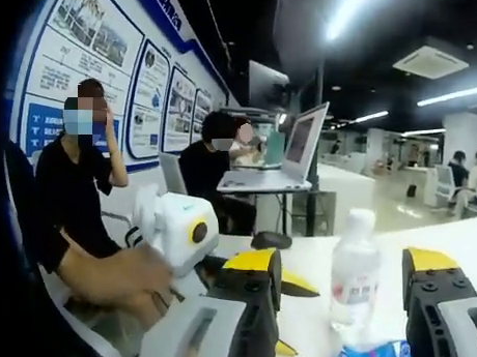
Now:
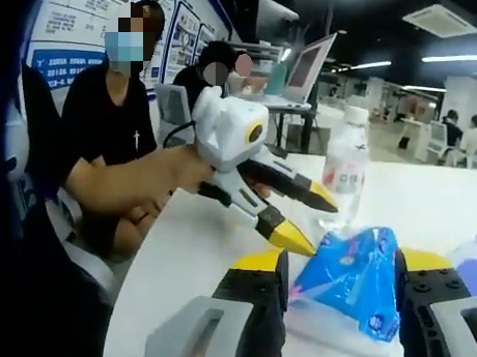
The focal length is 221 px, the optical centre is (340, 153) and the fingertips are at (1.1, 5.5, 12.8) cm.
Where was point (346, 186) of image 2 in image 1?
[359, 297]
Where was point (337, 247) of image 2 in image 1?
out of view
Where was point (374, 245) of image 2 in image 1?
out of view
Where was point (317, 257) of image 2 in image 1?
out of view
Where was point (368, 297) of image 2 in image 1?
out of view
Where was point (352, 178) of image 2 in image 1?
[364, 290]
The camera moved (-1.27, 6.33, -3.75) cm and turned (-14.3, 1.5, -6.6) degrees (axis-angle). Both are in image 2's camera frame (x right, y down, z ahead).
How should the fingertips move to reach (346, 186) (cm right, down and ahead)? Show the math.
In image 1: (359, 297)
Lens distortion: too large to triangulate
Estimated depth ~ 28.4 cm
Right of the camera = (x - centre x) * depth / focal length = (346 - 340) * 28.4 / 221 = 0.8 cm
Down from the camera = (y - centre y) * depth / focal length = (186 - 153) * 28.4 / 221 = 4.2 cm
From the fingertips = (right, down, depth) - fingertips = (0.8, 4.2, 28.4) - (1.1, 5.5, 12.8) = (-0.3, -1.3, 15.6) cm
Between the fingers? no
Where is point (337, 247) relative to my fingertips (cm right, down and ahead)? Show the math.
In image 1: out of view, so can't triangulate
Estimated depth ~ 22.8 cm
Right of the camera ~ -0.3 cm
Down from the camera ~ 10.4 cm
From the fingertips = (right, down, depth) - fingertips = (-0.3, 10.4, 22.8) - (1.1, 5.5, 12.8) = (-1.4, 4.9, 10.0) cm
Between the fingers? no
